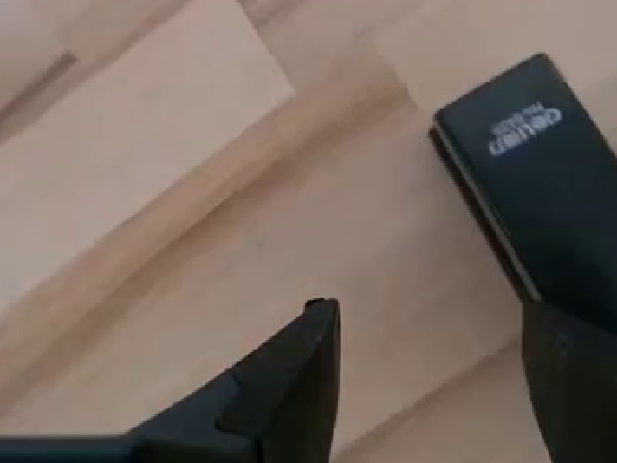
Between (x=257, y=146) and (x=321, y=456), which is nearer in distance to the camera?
(x=321, y=456)

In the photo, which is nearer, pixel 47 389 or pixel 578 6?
pixel 578 6

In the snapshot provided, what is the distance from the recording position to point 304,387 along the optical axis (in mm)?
76

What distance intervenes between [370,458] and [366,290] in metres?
0.049

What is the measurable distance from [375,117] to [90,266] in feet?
0.325

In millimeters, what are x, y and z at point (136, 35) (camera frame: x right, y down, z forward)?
(-51, -59, 178)

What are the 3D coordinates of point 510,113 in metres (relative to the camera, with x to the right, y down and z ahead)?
(0.044, -0.026, 0.117)

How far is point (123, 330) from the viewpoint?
0.594ft

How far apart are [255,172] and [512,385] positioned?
96 mm

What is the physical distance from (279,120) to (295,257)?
4.0 cm

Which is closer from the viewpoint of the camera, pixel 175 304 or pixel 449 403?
pixel 449 403

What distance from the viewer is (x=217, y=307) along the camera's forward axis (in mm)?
173

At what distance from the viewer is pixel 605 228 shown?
105mm

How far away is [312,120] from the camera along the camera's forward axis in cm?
16.5

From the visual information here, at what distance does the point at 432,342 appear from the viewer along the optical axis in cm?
15.7

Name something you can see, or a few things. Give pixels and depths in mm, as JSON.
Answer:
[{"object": "black stapler", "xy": [586, 228], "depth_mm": 106}]

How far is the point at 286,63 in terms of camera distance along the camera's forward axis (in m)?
0.166

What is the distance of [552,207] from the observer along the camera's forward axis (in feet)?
0.360
